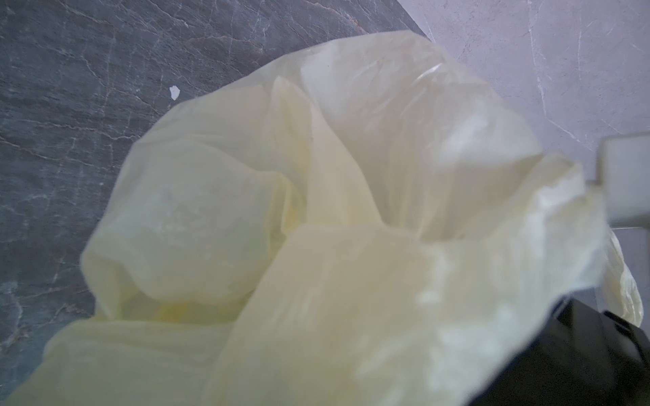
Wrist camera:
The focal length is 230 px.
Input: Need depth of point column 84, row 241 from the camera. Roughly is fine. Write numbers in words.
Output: thirteen centimetres
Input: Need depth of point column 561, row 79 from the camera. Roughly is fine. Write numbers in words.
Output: forty-one centimetres
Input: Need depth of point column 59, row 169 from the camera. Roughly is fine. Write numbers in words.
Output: thirteen centimetres
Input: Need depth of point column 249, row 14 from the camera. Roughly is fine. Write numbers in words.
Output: twenty-one centimetres
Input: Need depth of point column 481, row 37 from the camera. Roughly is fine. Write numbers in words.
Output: thirty-nine centimetres
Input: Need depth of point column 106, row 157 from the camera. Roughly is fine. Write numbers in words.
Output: fourteen centimetres
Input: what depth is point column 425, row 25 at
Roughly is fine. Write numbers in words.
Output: thirty-nine centimetres
